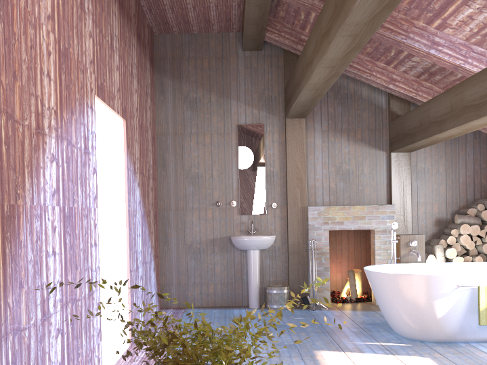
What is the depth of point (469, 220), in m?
7.52
